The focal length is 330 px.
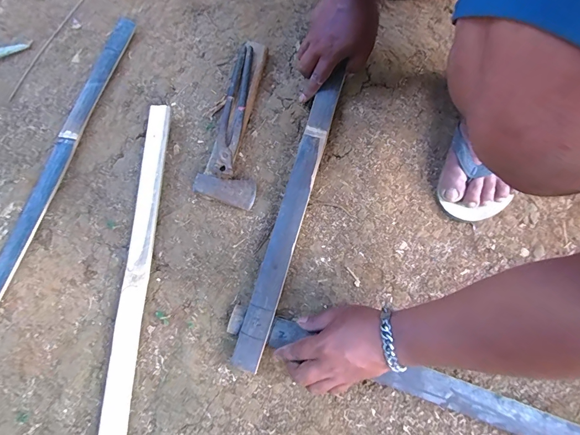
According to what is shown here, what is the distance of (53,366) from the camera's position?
0.443 m

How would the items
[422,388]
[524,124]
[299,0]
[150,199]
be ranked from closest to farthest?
1. [524,124]
2. [422,388]
3. [150,199]
4. [299,0]

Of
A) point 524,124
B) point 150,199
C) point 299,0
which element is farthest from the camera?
point 299,0

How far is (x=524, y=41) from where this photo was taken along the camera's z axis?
147mm

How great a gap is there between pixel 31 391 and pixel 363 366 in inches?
17.22

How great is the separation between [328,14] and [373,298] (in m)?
0.397

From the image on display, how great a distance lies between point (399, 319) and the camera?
36.7cm

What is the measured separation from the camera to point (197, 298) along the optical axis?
1.499ft

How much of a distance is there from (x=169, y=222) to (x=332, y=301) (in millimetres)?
263

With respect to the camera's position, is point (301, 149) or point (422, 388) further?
point (301, 149)

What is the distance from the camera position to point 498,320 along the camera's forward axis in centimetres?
25.7

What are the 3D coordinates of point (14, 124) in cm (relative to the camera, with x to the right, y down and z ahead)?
(-45.0, -15.2, 53.3)

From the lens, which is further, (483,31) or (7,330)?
(7,330)

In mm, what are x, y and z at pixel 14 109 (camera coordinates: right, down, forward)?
(-456, -178, 540)

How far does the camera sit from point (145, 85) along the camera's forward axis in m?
0.553

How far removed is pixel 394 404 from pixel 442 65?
0.519m

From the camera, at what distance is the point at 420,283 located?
461 mm

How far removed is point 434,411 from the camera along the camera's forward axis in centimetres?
42.3

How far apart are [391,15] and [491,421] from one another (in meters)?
0.642

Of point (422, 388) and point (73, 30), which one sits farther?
point (73, 30)

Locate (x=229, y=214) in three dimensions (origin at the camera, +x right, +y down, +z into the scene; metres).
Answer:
(-0.090, -0.005, 0.489)

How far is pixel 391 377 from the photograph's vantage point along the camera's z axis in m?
0.414

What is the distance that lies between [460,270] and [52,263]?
23.23 inches
